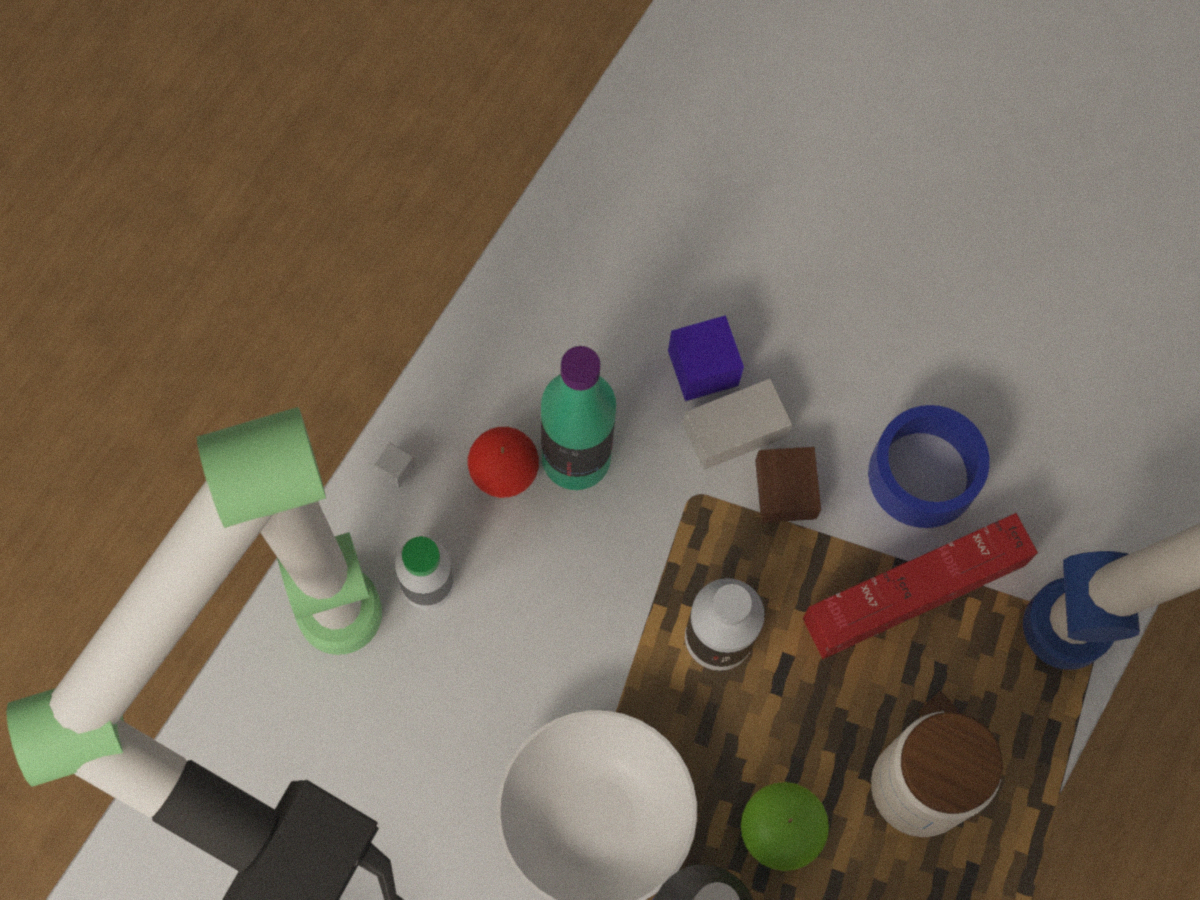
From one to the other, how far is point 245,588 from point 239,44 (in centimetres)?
77.9

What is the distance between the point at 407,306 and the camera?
2614 mm

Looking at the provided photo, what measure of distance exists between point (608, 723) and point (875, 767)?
0.22 m

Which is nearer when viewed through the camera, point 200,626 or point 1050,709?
point 1050,709

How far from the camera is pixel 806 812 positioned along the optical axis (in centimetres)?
153.7

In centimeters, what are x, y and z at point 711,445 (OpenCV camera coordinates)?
(9.4, -0.4, 165.5)

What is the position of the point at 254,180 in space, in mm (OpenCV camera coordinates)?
(-470, -367, 2664)

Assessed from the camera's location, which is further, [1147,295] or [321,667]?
[1147,295]

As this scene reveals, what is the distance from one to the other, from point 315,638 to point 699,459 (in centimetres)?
36.0

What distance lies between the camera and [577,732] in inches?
62.39

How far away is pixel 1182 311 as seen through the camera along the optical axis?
1742mm

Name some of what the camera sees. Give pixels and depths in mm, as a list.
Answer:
- cube [705,358]: 1664 mm
- box [919,585]: 1611 mm

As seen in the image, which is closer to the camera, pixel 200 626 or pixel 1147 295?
pixel 1147 295

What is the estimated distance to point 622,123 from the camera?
178.4cm

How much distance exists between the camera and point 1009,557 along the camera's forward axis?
1620 millimetres

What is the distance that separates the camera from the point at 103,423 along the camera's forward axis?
2.55 meters

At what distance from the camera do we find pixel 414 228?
8.691 ft

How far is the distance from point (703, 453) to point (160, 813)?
62.9cm
